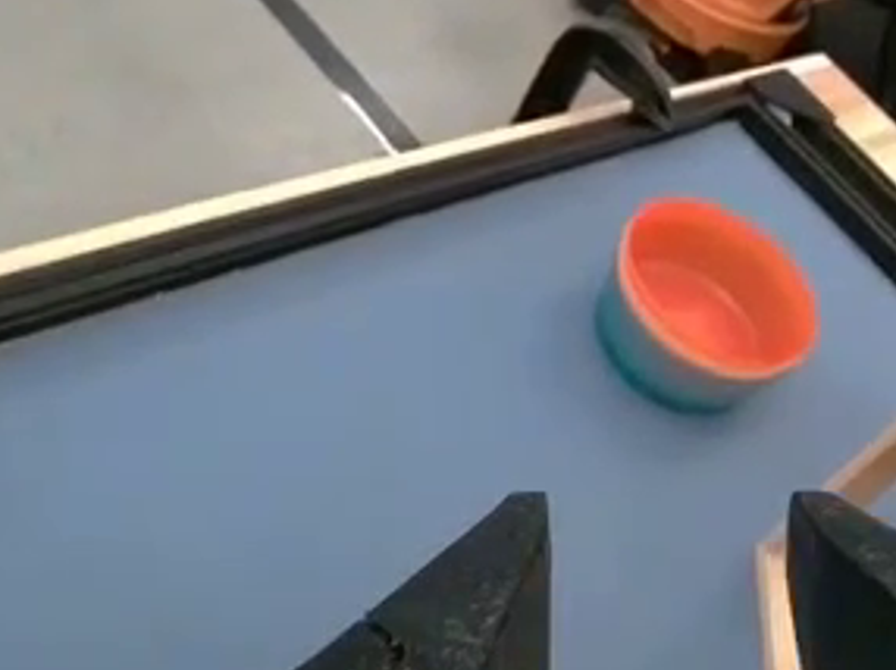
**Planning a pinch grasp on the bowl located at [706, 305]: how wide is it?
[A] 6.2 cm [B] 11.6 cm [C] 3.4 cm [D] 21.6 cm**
[B] 11.6 cm

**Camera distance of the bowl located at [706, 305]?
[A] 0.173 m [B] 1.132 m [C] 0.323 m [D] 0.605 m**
[D] 0.605 m

